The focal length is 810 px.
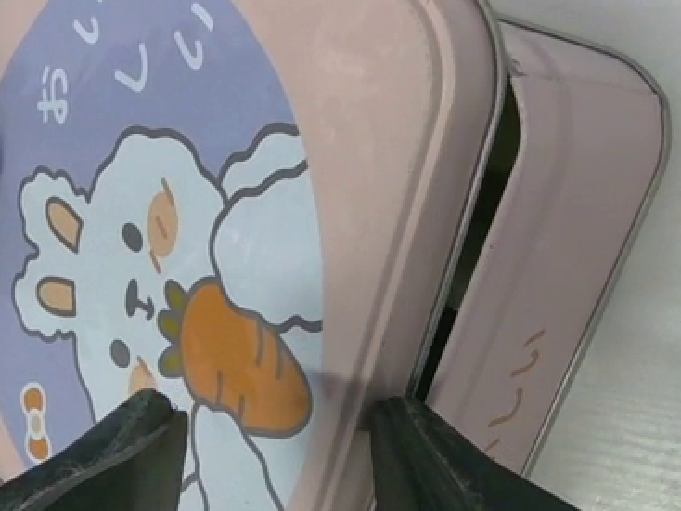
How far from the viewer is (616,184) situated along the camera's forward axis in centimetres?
16.6

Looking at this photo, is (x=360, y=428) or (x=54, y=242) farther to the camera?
(x=54, y=242)

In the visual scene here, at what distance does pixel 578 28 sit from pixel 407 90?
73 millimetres

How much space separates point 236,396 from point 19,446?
0.104m

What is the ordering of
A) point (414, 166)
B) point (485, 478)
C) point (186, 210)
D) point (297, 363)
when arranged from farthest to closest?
point (186, 210)
point (297, 363)
point (414, 166)
point (485, 478)

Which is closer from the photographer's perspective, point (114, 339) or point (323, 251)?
point (323, 251)

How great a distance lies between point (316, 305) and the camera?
5.80 inches

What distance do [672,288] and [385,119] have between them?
8.1 cm

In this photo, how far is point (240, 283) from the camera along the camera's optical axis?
0.530ft

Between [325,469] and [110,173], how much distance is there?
0.302 ft

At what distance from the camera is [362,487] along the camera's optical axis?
153 millimetres

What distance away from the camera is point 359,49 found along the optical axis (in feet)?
0.450

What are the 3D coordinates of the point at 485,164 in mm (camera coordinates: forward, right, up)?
(134, 23, 15)

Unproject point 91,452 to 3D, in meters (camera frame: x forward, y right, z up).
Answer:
(0.103, -0.033, -0.026)

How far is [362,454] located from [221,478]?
0.123 feet

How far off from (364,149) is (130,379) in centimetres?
9.1

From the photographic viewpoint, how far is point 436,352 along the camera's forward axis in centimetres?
14.6

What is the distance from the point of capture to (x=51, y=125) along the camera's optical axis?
0.710ft

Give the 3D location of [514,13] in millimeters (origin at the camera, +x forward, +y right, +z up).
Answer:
(196, 41, 56)

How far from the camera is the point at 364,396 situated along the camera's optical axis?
0.472ft

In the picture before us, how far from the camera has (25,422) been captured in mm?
229

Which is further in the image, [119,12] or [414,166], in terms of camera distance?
[119,12]

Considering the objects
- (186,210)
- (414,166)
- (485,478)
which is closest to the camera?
(485,478)
